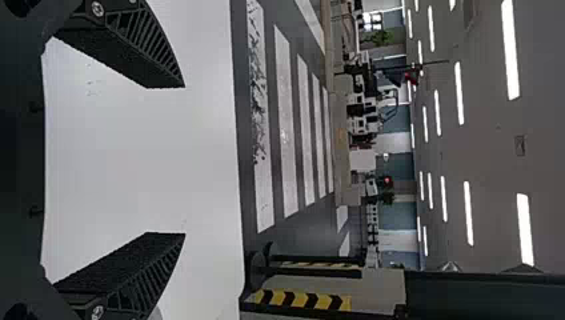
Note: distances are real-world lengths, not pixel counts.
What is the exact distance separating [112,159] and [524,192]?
4334 millimetres

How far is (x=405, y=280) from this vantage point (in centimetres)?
148.7

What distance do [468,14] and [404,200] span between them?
10249 millimetres

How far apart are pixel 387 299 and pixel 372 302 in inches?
5.03

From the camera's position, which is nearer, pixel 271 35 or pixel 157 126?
pixel 157 126

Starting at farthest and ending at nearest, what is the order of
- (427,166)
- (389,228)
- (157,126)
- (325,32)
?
1. (389,228)
2. (427,166)
3. (325,32)
4. (157,126)

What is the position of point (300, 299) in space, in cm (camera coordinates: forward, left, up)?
(229.6, -10.7, -112.0)

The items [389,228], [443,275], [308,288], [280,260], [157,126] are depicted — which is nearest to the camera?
[157,126]

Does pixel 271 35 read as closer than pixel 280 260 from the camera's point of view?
No

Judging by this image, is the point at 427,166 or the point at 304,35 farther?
the point at 427,166

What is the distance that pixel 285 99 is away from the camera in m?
3.58

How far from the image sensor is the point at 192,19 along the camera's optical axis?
23.16 inches

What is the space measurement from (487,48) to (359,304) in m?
4.21

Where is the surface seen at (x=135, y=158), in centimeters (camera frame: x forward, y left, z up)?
(42.7, 22.5, 0.1)

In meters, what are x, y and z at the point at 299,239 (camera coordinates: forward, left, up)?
(3.773, -0.157, -1.050)

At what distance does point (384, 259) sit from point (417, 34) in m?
9.84

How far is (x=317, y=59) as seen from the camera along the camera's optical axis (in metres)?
5.65

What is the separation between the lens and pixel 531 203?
327.2cm

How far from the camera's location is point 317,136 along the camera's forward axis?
5212 millimetres

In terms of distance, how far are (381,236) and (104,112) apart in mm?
14795

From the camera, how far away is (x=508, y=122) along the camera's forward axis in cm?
371.1

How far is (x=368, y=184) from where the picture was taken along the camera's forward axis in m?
13.40

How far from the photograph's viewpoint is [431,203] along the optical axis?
1006.8 cm
